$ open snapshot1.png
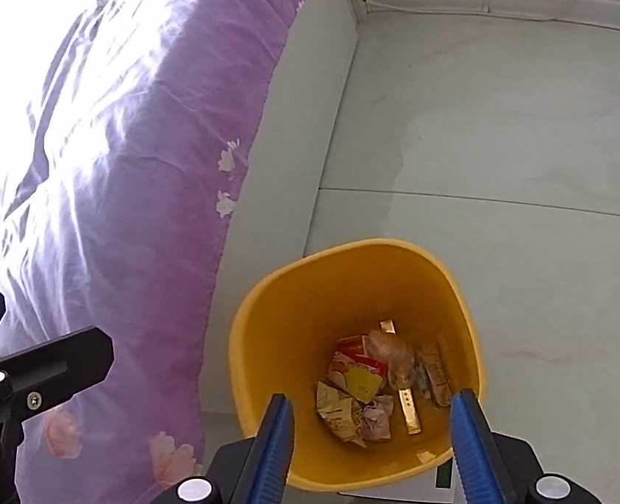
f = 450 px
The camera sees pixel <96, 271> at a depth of 0.373m.
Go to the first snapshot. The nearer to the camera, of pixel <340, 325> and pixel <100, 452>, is pixel <100, 452>.
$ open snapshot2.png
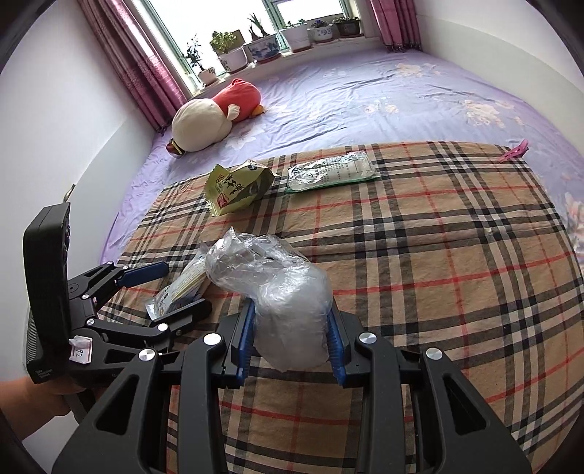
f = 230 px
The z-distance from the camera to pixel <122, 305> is 0.214m.
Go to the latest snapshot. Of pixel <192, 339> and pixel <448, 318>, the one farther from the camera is pixel <192, 339>.
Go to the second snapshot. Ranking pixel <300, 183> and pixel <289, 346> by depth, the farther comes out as pixel <300, 183>.
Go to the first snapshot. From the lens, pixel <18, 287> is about 0.420m away.
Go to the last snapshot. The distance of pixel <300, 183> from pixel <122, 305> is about 0.261m.
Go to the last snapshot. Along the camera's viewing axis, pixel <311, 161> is 0.236m out.
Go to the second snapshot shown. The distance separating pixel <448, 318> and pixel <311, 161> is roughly 0.201m.
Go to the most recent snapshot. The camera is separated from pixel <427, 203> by 0.164m.
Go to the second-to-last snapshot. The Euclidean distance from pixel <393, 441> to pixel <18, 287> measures 0.486m.
